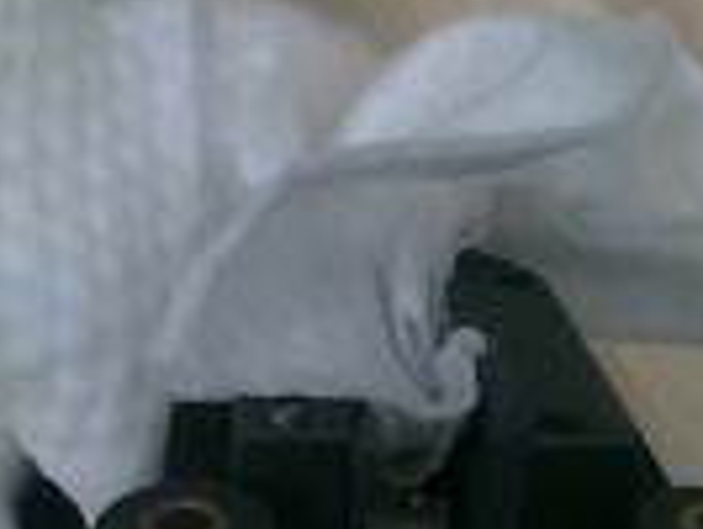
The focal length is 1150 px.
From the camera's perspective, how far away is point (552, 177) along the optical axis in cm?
9.8

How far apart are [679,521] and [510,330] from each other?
0.071 feet

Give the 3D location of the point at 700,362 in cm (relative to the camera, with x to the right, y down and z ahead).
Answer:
(6.1, 1.7, 20.6)

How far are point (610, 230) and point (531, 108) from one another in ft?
0.051

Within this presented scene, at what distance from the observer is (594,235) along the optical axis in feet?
0.333

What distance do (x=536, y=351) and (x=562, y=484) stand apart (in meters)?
0.014

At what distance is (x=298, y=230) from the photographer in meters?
0.090

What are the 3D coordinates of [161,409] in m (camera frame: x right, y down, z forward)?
(-0.015, 0.012, 0.092)

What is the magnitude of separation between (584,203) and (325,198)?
0.024 m

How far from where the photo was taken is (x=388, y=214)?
9.3 centimetres

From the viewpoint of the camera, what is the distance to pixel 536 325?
91 millimetres

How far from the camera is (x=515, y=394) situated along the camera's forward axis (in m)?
0.081

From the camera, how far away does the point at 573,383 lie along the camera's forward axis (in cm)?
8.3

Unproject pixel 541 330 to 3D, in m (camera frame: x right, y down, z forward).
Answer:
(0.015, 0.005, 0.090)

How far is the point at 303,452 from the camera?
0.255 ft

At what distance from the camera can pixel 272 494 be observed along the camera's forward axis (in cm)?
7.8
